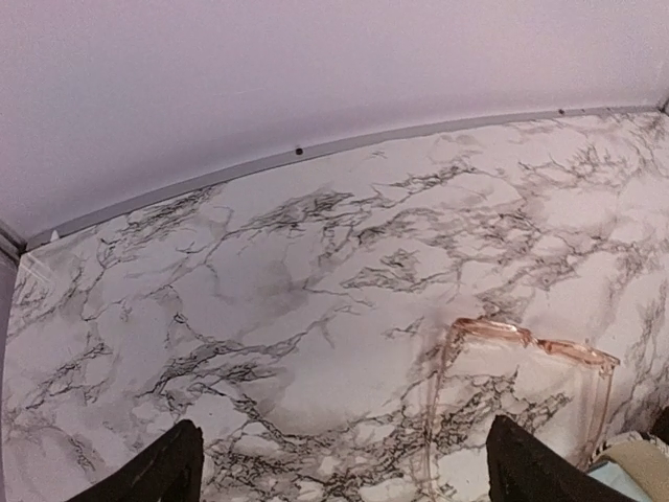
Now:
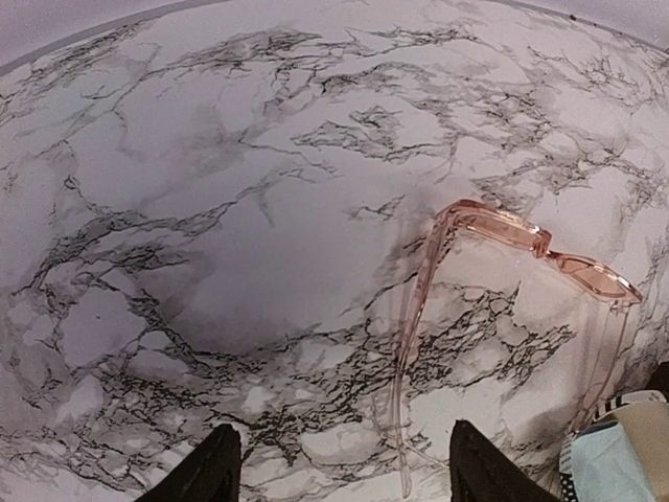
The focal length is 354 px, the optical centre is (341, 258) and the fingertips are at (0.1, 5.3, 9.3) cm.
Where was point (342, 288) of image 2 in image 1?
[384, 386]
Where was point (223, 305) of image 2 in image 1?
[302, 403]
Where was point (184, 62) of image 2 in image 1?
[254, 224]
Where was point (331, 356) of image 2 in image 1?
[379, 432]
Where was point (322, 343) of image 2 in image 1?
[372, 424]
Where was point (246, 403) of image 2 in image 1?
[320, 467]
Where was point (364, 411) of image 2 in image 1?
[404, 469]
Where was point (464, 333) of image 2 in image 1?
[475, 409]
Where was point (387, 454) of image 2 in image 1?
[423, 499]
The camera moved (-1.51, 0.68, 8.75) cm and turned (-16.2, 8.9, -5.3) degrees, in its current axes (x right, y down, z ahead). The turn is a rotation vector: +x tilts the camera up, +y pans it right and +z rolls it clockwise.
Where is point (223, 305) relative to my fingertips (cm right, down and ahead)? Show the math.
In image 1: (302, 403)
Lens distortion: too large to triangulate
Depth ≈ 17.4 cm
Right of the camera ≈ -6.1 cm
Down from the camera ≈ 2.4 cm
Offset = (right, down, depth) - fingertips = (-6.1, 2.4, 17.4) - (0.1, 5.3, 9.3) = (-6.2, -2.9, 8.1) cm
Between the fingers? no
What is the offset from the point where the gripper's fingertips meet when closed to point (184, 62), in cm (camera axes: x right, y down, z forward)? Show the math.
In image 1: (254, 224)
Lens distortion: too large to triangulate
Depth ≈ 21.0 cm
Right of the camera ≈ -11.2 cm
Down from the camera ≈ -14.0 cm
Offset = (right, down, depth) - fingertips = (-11.2, -14.0, 21.0) - (0.1, 5.3, 9.3) = (-11.3, -19.3, 11.7) cm
Between the fingers? no
